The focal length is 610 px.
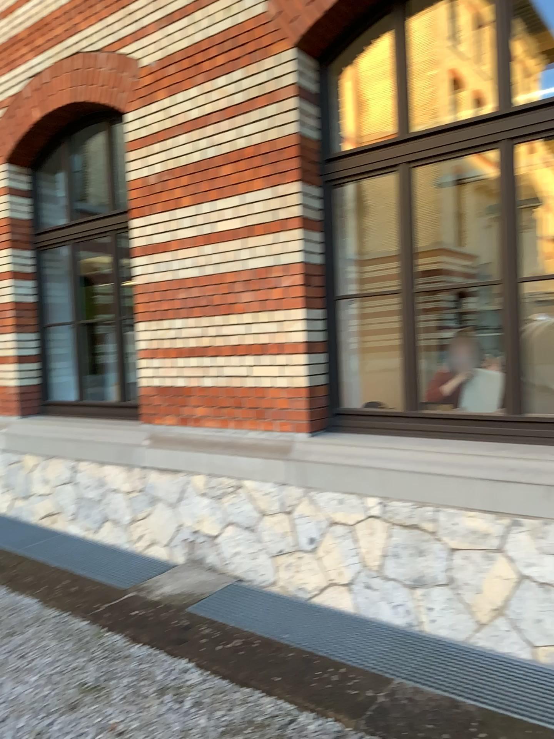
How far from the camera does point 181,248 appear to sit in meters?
4.36

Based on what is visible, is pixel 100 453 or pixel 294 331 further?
pixel 100 453

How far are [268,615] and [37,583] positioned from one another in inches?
61.1

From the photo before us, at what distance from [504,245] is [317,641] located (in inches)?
90.2

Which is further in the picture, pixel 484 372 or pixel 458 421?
pixel 484 372

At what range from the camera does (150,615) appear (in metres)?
3.48

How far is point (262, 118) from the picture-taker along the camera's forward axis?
388cm

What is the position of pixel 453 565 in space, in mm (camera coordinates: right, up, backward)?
(913, -1052, -3152)

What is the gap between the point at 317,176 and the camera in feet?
12.6

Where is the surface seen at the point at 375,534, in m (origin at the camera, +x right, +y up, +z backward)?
(0.55, -0.96, -3.41)

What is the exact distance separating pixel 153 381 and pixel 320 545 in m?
1.82

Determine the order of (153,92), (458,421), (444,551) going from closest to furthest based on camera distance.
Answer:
1. (444,551)
2. (458,421)
3. (153,92)

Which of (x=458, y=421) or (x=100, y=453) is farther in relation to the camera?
(x=100, y=453)

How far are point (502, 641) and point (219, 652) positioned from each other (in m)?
1.39

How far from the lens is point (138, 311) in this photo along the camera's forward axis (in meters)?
4.67

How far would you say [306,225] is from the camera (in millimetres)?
3773

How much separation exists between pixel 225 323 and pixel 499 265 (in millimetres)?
1783

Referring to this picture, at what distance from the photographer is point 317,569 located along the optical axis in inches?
144

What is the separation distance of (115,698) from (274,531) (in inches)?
54.7

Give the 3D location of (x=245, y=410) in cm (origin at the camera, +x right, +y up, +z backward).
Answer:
(-20, -32, -409)

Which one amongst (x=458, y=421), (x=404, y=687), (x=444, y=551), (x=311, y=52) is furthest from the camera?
(x=311, y=52)

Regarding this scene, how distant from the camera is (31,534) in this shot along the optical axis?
4773mm

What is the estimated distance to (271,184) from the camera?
386 cm
